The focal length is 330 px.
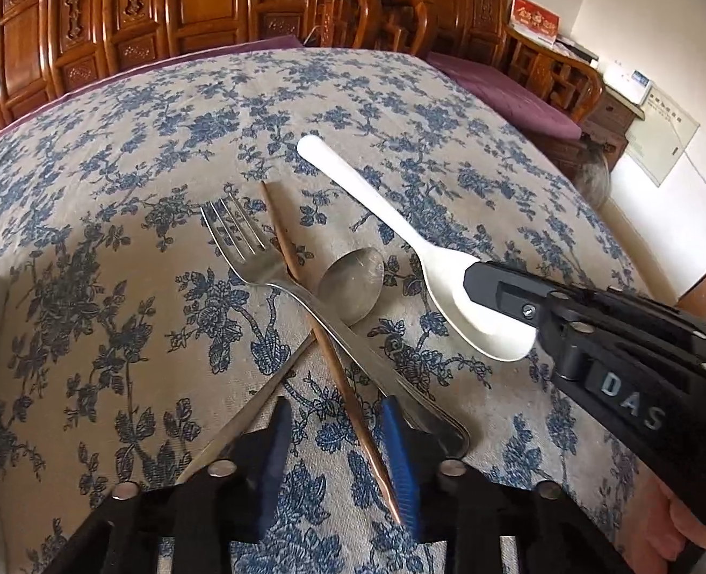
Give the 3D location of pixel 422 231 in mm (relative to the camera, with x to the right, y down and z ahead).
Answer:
(43, -35, 203)

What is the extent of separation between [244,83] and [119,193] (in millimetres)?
221

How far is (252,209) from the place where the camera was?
7.67 inches

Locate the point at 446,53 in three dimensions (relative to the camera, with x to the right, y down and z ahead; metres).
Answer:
(0.375, -0.933, 1.031)

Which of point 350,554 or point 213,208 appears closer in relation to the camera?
point 350,554

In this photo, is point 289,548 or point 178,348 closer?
point 289,548

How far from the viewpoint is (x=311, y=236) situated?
0.187 m

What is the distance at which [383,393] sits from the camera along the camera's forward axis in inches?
5.39

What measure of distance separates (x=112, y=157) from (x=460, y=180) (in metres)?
0.300

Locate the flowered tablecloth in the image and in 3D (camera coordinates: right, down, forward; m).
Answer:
[134, 280], at (-0.120, -0.007, 0.154)

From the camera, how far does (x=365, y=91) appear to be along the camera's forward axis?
33.8 centimetres

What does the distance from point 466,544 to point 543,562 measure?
1.8 cm

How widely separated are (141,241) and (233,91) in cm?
23.8

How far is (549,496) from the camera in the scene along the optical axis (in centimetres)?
5.8

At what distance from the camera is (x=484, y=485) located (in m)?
0.066

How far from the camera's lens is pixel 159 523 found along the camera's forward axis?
0.054m

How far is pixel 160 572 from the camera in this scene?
0.251 ft

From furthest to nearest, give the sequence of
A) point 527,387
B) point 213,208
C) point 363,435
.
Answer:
point 213,208, point 527,387, point 363,435
